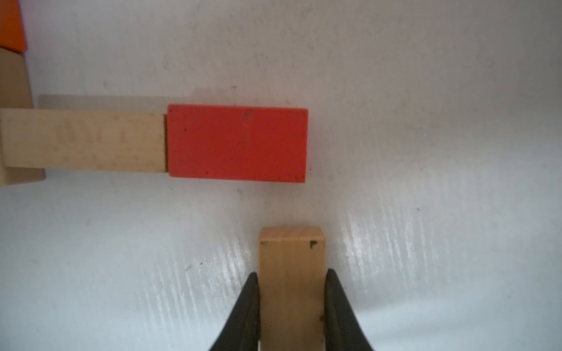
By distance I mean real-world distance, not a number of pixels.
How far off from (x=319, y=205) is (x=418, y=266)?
0.197 feet

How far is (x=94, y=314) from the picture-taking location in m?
0.11

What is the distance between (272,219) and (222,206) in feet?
0.09

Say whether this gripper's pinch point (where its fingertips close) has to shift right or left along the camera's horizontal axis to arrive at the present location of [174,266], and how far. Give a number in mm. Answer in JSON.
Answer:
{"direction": "left", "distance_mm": 59}

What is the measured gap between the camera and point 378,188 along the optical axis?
10.0cm

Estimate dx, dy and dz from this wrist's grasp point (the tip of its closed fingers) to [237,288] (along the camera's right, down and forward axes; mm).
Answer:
(-26, 7, 10)

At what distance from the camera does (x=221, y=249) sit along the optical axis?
104mm

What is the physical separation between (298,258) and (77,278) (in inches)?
4.68

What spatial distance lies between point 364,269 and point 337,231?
2.4cm

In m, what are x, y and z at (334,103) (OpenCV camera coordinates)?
(0.025, -0.032, 0.096)

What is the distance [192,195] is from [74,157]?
2.10 inches

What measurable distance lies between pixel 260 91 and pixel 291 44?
0.083 feet

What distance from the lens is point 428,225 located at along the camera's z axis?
101mm

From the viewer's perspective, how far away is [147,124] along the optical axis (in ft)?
0.29

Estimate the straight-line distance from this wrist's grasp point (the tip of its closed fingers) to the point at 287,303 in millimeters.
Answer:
9

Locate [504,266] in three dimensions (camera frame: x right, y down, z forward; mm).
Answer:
(113, 45, 101)

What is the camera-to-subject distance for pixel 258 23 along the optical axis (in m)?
0.09

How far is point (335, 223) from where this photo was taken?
4.09 inches

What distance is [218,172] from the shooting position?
9.0 centimetres

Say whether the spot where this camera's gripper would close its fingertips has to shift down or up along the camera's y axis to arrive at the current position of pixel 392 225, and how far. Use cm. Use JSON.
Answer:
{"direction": "up", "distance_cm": 2.5}

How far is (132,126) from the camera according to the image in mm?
89

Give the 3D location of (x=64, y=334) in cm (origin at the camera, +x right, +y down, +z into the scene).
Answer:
(-12.0, 8.3, 10.8)
